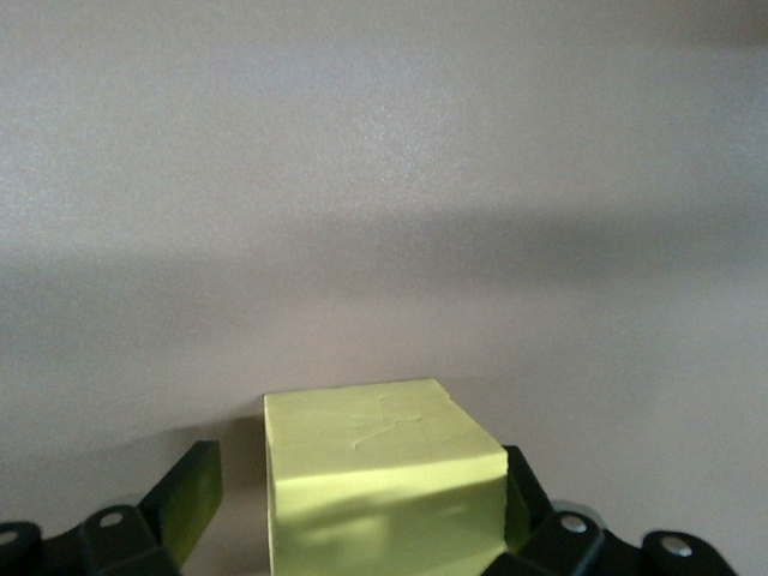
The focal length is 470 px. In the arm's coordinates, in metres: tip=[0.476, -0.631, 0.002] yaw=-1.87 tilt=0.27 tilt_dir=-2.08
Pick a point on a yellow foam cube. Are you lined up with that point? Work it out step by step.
Yellow foam cube: at (382, 478)
Going straight down, the gripper lands at: (358, 469)
Offset right in the image ≈ -0.002 m
Offset up in the image ≈ 0.021 m
Image right, in the arm's axes = (cos(yaw), sin(yaw)) = (cos(-1.87), sin(-1.87)) = (-0.295, -0.956)
Image up, in the arm's axes = (-sin(yaw), cos(yaw)) = (0.956, -0.295)
Move = offset right × image right + offset up × image up = -0.002 × (-0.295, -0.956) + 0.021 × (0.956, -0.295) = (0.021, -0.004) m
Target = tip + move = (0.476, -0.631) + (0.021, -0.004) = (0.497, -0.635) m
Distance to move = √(0.021² + (-0.004)²) = 0.021 m
Lined up (within 0.02 m)? 0.021 ≥ 0.02, so no
